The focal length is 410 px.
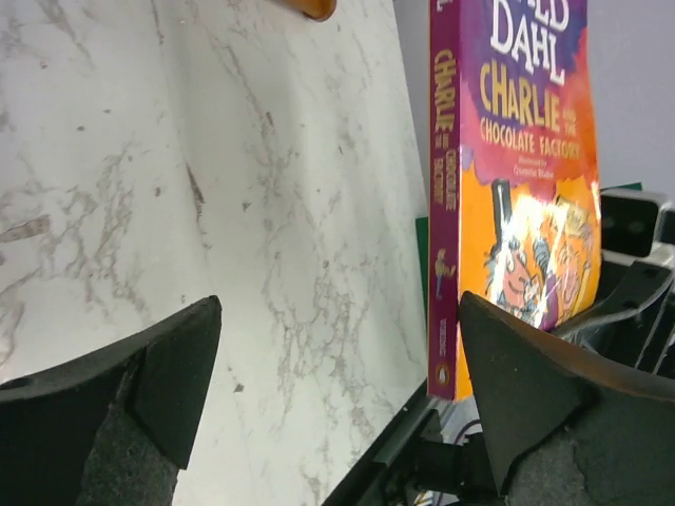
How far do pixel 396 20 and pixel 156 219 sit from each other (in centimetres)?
69.8

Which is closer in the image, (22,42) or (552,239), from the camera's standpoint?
(552,239)

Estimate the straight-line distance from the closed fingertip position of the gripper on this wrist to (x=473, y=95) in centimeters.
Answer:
9.3

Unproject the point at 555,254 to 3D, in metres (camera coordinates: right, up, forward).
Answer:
(0.102, 0.000, 0.198)

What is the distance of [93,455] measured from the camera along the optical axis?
7.5 centimetres

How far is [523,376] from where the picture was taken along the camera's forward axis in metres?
0.095

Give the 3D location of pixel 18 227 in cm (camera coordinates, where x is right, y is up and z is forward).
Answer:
(-17.4, 1.5, 21.8)

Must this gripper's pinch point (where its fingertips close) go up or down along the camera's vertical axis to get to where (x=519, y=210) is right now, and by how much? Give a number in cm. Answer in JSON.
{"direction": "up", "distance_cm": 3.8}

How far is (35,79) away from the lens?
233 mm

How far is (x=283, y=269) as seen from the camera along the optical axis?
1.303 feet

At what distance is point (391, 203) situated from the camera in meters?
0.623

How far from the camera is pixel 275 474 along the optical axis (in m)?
0.358

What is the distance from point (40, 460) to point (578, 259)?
0.744 feet

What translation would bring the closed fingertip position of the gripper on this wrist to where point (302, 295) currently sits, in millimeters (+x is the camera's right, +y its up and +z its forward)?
(-40, -23, 268)

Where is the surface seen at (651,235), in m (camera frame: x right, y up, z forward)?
(0.205, 0.013, 0.273)

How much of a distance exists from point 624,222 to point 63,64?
0.377m

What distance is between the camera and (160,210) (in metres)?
0.292

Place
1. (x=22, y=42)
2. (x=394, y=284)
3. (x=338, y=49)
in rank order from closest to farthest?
1. (x=22, y=42)
2. (x=338, y=49)
3. (x=394, y=284)

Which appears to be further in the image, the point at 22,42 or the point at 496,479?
the point at 22,42

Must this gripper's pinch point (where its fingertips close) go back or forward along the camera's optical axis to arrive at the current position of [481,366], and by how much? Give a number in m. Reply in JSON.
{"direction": "back", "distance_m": 0.024}

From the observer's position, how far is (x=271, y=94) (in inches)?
16.18

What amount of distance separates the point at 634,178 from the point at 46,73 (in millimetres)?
759

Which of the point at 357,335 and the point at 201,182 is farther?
the point at 357,335

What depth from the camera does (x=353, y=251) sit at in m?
0.514

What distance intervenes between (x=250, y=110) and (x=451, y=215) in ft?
0.950

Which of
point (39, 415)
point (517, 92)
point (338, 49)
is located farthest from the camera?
point (338, 49)
